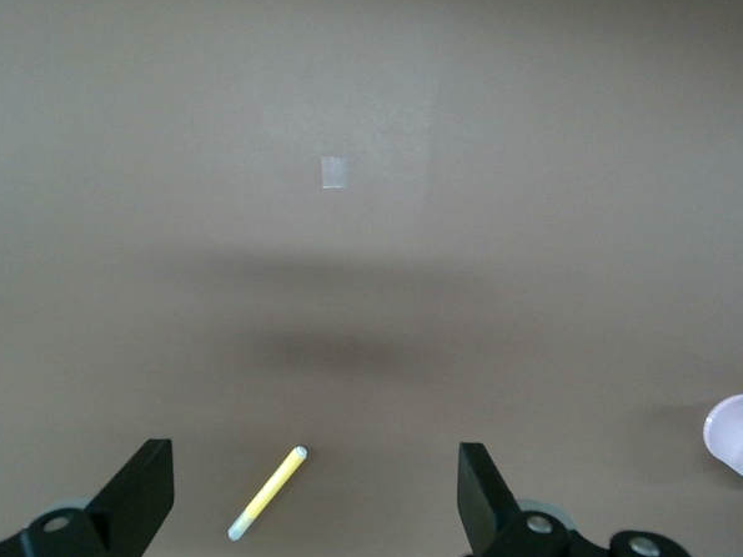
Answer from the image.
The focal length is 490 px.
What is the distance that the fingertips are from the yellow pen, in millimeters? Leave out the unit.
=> 402
